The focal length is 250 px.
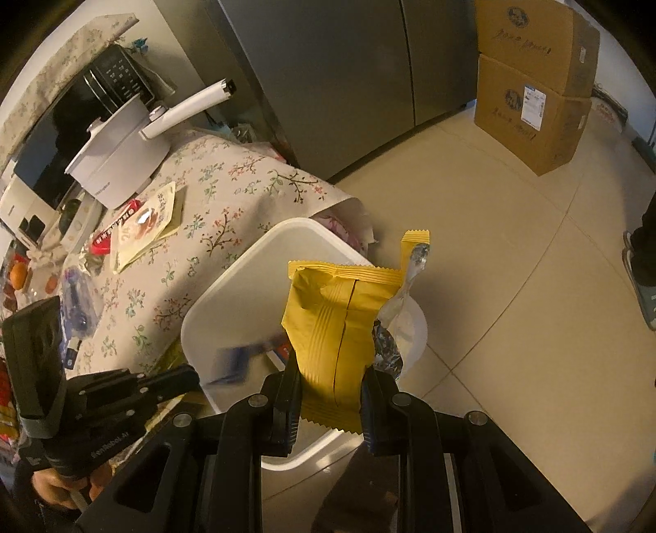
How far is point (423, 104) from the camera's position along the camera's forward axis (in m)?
0.583

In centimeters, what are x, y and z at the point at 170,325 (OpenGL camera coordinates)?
(-19.6, -4.6, -26.3)

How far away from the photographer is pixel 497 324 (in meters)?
0.427

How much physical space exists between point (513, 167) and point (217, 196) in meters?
0.807

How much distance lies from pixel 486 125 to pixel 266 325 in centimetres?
93.1

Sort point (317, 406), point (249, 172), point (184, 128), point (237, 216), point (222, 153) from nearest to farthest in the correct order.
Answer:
point (317, 406) < point (237, 216) < point (249, 172) < point (222, 153) < point (184, 128)

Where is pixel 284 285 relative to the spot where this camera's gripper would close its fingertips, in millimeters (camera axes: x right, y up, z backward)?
(-69, 41, -246)

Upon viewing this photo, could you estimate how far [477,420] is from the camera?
6.4 centimetres

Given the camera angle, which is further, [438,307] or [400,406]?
[438,307]

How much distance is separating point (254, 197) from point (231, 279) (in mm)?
102

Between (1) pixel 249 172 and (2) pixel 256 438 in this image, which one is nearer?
(2) pixel 256 438

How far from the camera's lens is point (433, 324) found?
464 mm

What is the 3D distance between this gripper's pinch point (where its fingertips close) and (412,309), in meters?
0.120

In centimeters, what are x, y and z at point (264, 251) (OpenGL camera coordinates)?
(-8.1, 4.6, -30.4)

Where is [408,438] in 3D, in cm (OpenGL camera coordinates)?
(2.3, -4.3, -6.2)

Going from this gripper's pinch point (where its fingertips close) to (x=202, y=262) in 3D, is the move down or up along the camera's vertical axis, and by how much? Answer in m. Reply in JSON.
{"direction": "up", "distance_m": 0.065}

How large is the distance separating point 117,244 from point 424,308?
56.9cm

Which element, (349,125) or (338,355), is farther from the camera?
(349,125)

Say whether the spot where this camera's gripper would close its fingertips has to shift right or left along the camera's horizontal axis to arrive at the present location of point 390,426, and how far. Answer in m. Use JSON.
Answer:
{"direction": "right", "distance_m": 0.018}

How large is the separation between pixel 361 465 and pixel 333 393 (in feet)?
1.242

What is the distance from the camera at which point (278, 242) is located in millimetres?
308

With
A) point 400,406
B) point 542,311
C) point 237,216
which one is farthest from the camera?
point 542,311

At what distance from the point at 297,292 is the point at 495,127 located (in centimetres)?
90.8

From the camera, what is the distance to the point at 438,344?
446 mm

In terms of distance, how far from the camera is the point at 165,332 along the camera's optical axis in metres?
0.262

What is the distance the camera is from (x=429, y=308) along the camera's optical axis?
0.478m

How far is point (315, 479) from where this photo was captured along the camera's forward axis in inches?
15.41
